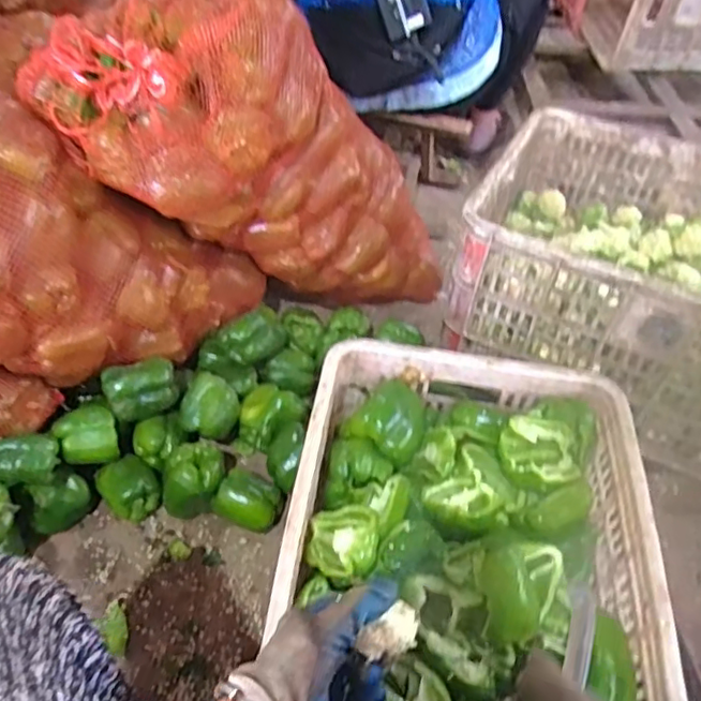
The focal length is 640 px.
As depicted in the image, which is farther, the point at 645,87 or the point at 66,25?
the point at 645,87

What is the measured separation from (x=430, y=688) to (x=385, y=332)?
0.620 meters

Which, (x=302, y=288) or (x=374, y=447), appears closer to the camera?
(x=374, y=447)

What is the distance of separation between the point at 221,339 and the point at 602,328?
550 millimetres

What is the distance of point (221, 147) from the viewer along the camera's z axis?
79.0 centimetres

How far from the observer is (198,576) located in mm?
853

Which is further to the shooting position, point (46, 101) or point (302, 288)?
point (302, 288)

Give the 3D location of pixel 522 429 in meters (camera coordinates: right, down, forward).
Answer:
(0.198, 0.092, 0.748)

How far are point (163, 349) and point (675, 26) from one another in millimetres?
1461

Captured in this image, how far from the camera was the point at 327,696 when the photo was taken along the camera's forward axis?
0.417 meters

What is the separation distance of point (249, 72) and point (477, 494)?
574mm

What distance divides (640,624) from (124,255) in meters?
0.745

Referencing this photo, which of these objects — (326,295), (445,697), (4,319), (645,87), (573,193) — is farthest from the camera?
(645,87)

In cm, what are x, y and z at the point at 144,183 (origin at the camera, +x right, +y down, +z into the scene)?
(-26.0, -20.9, 80.4)

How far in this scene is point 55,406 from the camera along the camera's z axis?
919 millimetres

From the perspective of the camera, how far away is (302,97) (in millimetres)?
887

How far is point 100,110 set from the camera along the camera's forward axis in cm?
78.7

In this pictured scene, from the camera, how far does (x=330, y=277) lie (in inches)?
44.04

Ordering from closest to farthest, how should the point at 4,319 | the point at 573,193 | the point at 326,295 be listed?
the point at 4,319
the point at 573,193
the point at 326,295

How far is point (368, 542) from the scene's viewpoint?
64.1 cm

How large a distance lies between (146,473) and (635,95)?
5.238 feet

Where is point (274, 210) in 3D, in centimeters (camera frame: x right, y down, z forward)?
(-11.4, -20.9, 96.8)

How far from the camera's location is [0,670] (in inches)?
14.86
